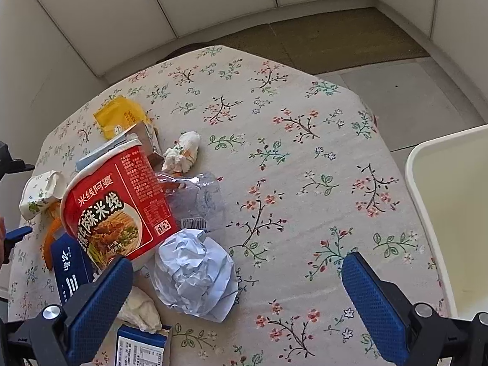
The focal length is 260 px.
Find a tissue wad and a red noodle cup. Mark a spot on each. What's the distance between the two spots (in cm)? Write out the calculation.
Tissue wad: pixel (182, 154), depth ≈ 28.2 cm
Red noodle cup: pixel (117, 210), depth ≈ 19.2 cm
Difference across the image ≈ 6.6 cm
Depth difference = 28.2 − 19.2 = 9.0 cm
Distance = √(difference across the image² + depth difference²) = √(6.6² + 9.0²) = 11.2 cm
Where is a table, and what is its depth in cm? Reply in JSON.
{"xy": [305, 168], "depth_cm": 25.7}
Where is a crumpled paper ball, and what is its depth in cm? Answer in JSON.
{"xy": [197, 277], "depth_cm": 16.4}
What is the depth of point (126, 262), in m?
0.102
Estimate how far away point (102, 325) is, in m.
0.075
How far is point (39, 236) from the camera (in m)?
0.332
